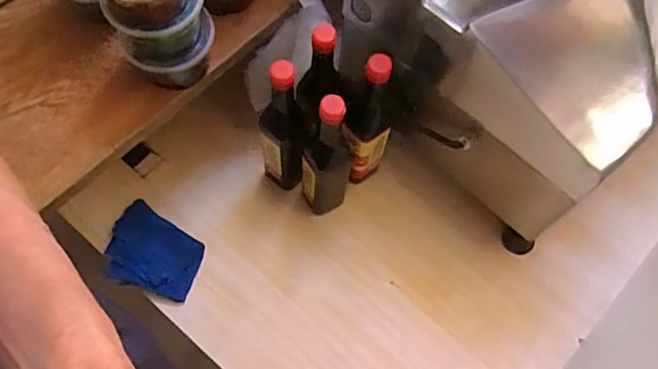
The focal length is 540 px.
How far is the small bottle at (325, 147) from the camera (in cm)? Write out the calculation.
Edge pixels: (328, 94), (324, 214)
Physical size ≈ 16.5 cm
Size in pixels = √((328 - 324)² + (214 - 94)²) = 120 px
Depth = focal length × physical size / size in pixels = 540 × 16.5 / 120 = 74.2 cm
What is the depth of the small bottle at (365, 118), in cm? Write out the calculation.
Edge pixels: (370, 55), (365, 180)
Physical size ≈ 17.8 cm
Size in pixels = √((370 - 365)² + (180 - 55)²) = 125 px
Depth = focal length × physical size / size in pixels = 540 × 17.8 / 125 = 76.9 cm
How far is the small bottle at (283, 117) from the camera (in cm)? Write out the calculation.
Edge pixels: (274, 61), (289, 189)
Physical size ≈ 18.1 cm
Size in pixels = √((289 - 274)² + (189 - 61)²) = 129 px
Depth = focal length × physical size / size in pixels = 540 × 18.1 / 129 = 75.8 cm
